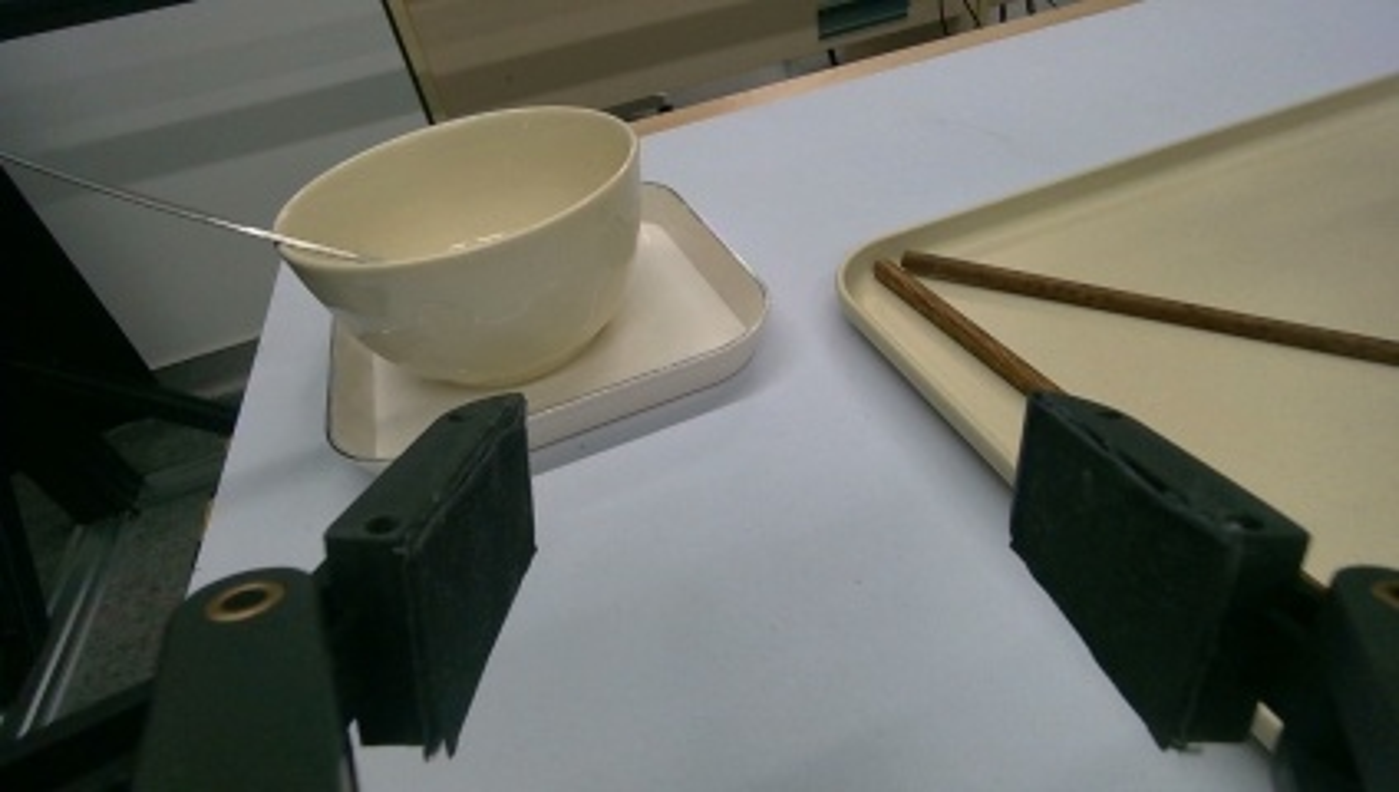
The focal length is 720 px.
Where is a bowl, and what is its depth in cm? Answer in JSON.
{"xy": [486, 206], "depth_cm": 28.9}
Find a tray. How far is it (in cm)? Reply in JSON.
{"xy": [697, 354], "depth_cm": 22.7}
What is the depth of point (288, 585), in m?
0.07
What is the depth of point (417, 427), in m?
0.24
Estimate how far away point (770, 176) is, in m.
0.36
